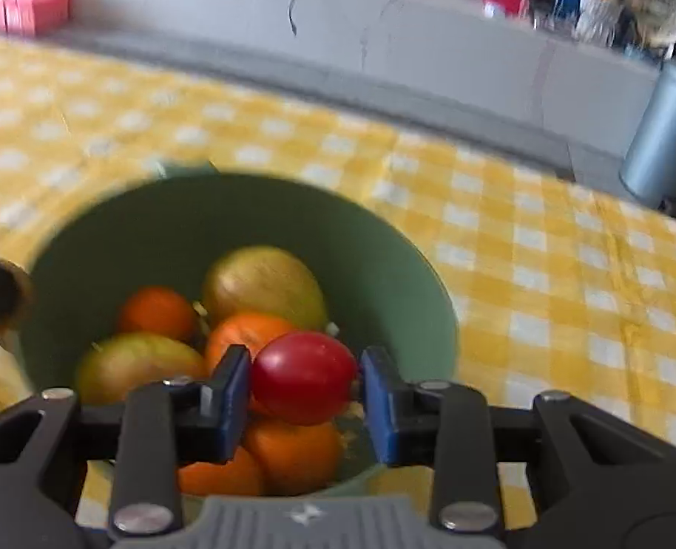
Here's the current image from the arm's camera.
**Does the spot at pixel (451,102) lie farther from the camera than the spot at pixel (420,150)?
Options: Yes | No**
Yes

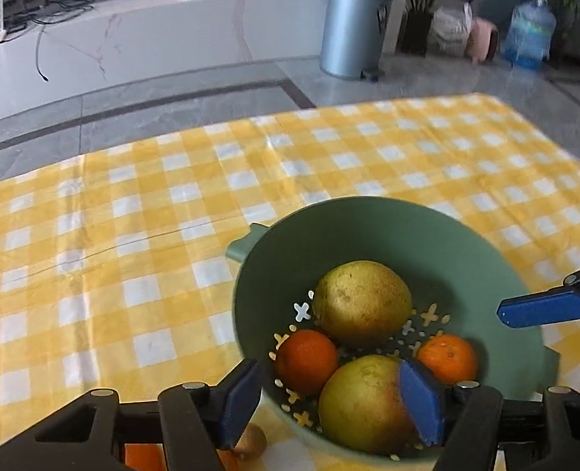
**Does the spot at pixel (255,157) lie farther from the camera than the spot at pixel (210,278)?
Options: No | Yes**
Yes

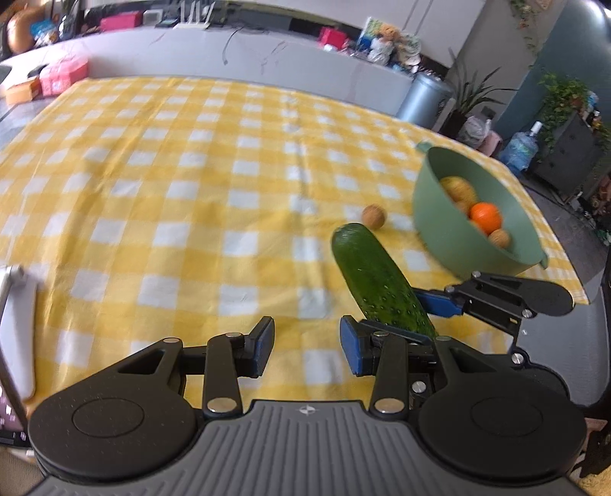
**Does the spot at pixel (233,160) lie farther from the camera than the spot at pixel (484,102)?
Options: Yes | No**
No

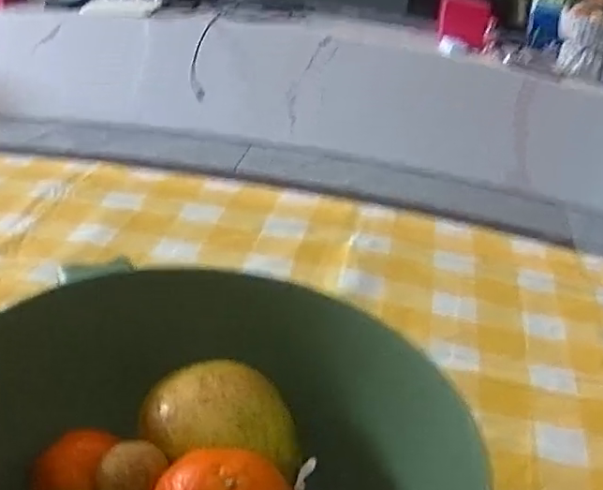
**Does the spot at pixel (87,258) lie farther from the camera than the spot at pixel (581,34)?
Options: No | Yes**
No

